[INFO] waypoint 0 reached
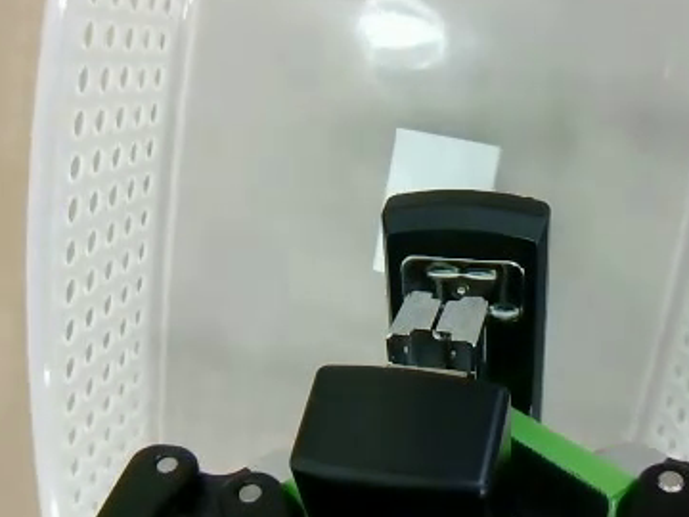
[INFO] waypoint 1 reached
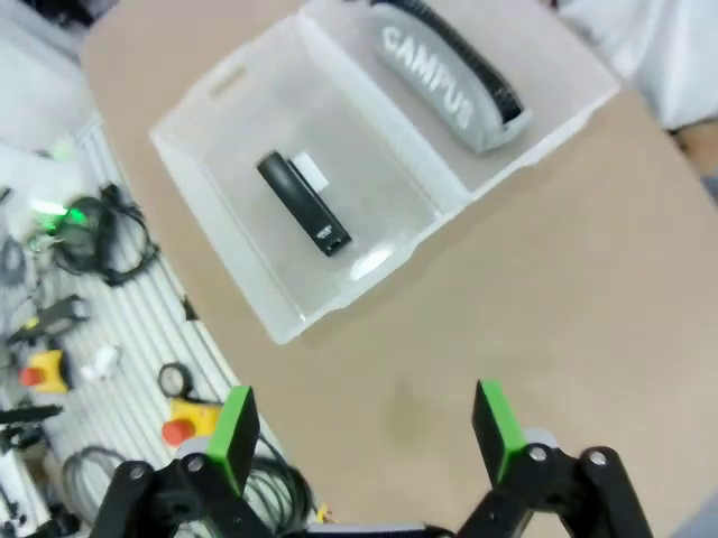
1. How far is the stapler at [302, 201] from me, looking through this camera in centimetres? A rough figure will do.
39
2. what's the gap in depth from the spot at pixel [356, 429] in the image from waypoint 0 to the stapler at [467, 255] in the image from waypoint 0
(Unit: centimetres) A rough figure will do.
3
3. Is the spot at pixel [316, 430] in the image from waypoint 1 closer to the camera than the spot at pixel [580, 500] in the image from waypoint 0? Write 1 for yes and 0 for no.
0
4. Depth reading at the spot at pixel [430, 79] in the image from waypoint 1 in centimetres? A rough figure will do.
40
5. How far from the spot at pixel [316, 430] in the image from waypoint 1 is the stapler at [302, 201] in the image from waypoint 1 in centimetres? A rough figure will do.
24
